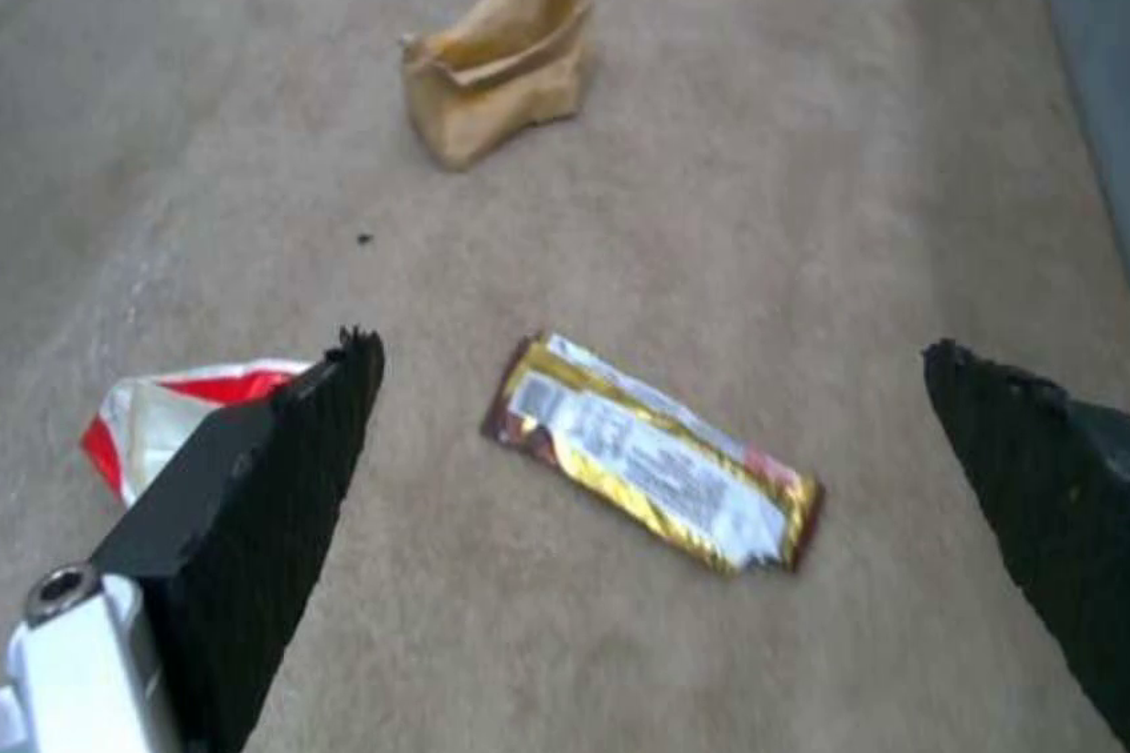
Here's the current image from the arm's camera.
Of the brown paper bag and the snack wrapper located at column 708, row 492, which sits deeper in the scene?
A: the snack wrapper
B: the brown paper bag
B

From end to end, how long is the brown paper bag?
A: 16.4 cm
B: 3.4 cm
C: 7.5 cm
D: 1.5 cm
A

